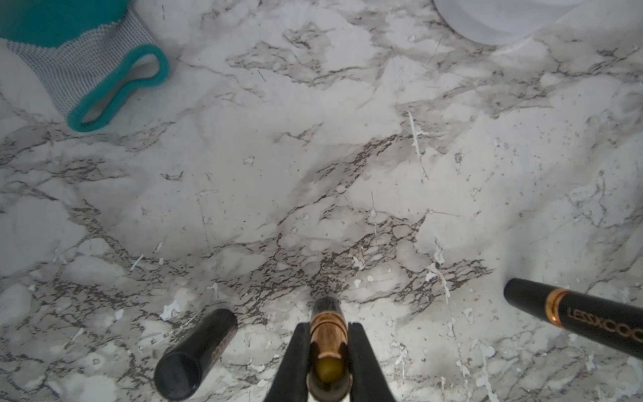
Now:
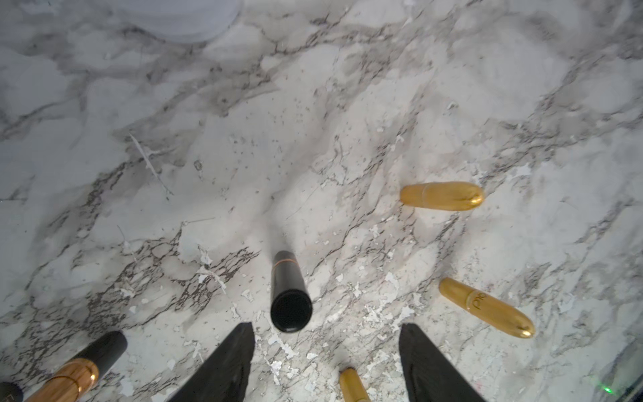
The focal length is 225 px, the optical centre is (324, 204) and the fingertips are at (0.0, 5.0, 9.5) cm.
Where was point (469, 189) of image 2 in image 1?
out of view
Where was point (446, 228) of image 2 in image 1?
out of view
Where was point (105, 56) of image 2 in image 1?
[410, 39]
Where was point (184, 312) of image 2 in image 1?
[402, 307]
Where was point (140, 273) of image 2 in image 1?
[375, 247]
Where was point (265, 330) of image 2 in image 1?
[476, 366]
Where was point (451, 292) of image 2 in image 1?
out of view
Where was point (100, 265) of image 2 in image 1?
[344, 225]
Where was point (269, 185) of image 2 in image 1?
[520, 200]
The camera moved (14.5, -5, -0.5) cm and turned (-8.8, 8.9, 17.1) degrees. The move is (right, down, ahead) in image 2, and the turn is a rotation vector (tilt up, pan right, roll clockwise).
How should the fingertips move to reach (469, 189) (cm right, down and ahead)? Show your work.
In image 1: out of view, so can't triangulate
Depth by eye ~ 13.7 cm
Right of the camera = (x - centre x) * depth / focal length = (469 - 324) * 13.7 / 225 = 8.8 cm
Down from the camera = (y - centre y) * depth / focal length = (189 - 204) * 13.7 / 225 = -0.9 cm
From the fingertips = (right, down, depth) - fingertips = (8.8, -0.9, 13.7) - (0.0, 5.0, 9.5) = (8.8, -5.9, 4.2) cm
Is that point where the fingertips would close? no
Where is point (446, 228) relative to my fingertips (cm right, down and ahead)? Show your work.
In image 1: out of view, so can't triangulate
Depth by eye ~ 21.4 cm
Right of the camera ~ 11.6 cm
Down from the camera ~ 2.1 cm
From the fingertips = (right, down, depth) - fingertips = (11.6, 2.1, 21.4) - (0.0, 5.0, 9.5) = (11.6, -2.9, 11.9) cm
Is that point where the fingertips would close? no
